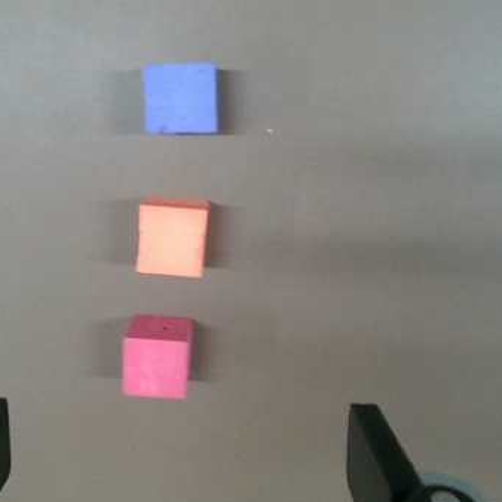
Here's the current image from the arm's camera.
the purple block at (x=178, y=89) fingertip range - 37 cm
gripper tip distance to the orange block at (x=173, y=223) - 36 cm
